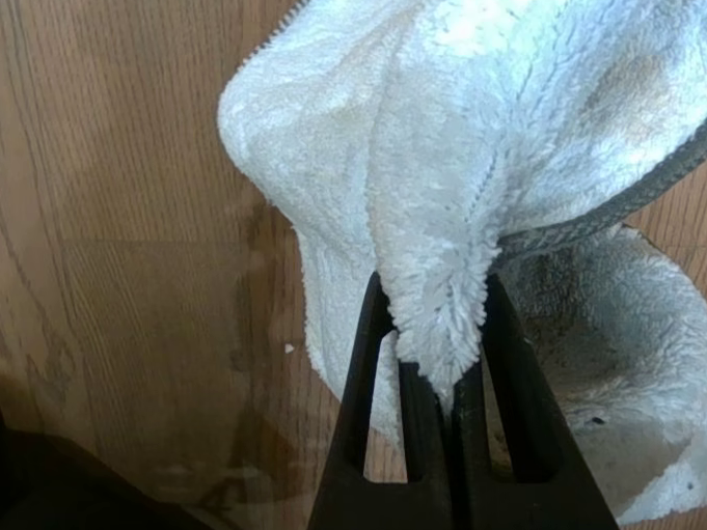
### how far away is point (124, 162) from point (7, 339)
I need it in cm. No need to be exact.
17 centimeters

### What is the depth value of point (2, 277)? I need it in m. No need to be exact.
0.48 meters

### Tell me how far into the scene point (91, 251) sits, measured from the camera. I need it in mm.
475 millimeters

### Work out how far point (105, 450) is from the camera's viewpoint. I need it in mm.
533 millimeters

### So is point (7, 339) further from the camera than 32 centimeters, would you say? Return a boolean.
true

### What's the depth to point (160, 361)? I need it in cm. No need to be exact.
50 centimeters

